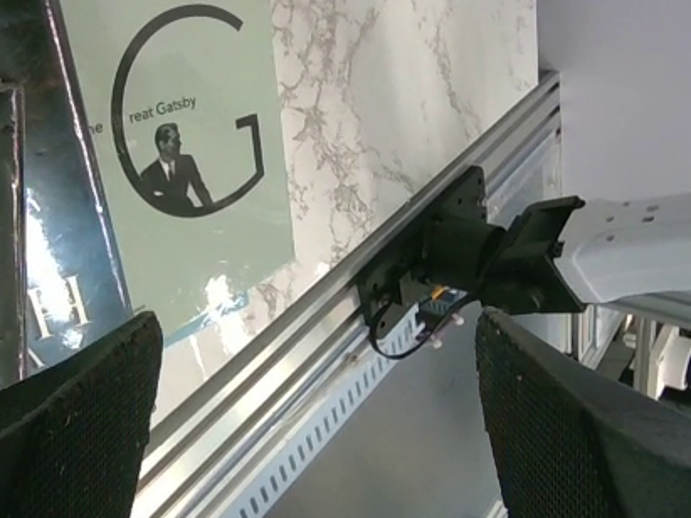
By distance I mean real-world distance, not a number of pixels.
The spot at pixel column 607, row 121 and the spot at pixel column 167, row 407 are 0.607 meters apart.
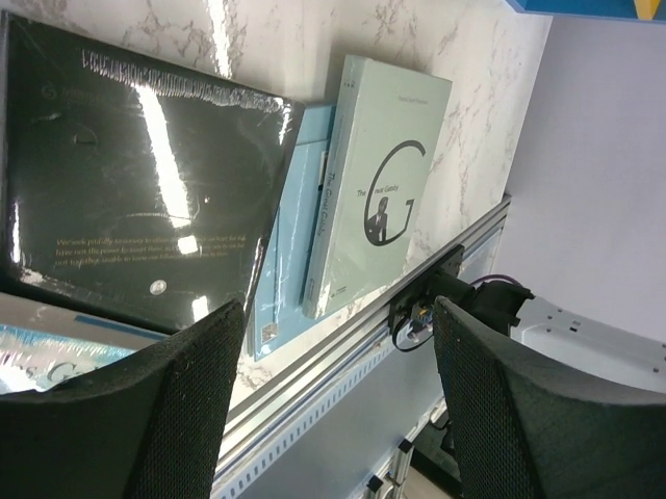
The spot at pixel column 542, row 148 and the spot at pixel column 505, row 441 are 0.768 meters apart.
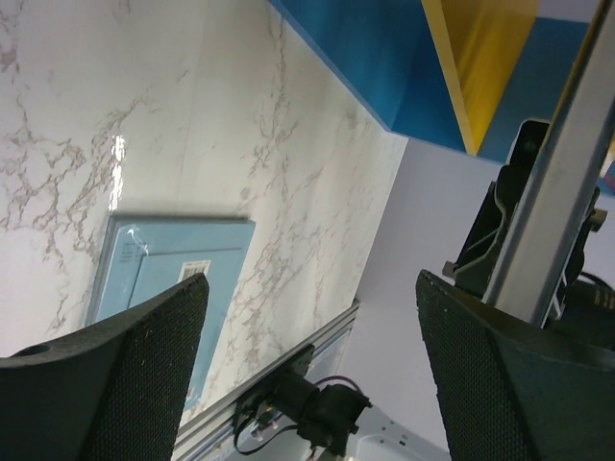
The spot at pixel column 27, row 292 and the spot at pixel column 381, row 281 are 0.689 meters apart.
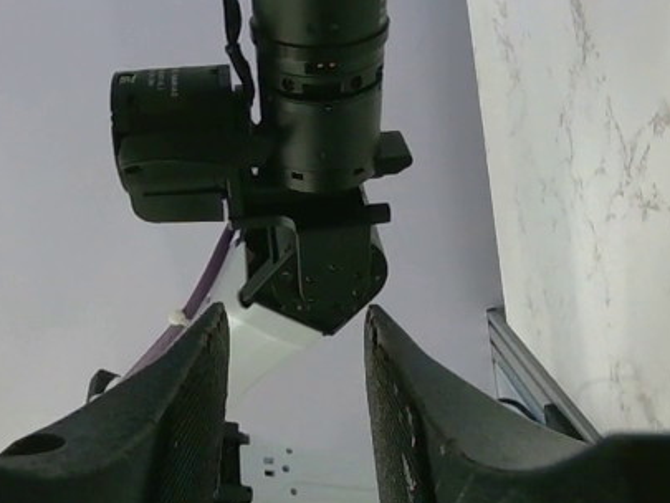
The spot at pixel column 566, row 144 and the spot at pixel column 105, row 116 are 0.532 meters apart.
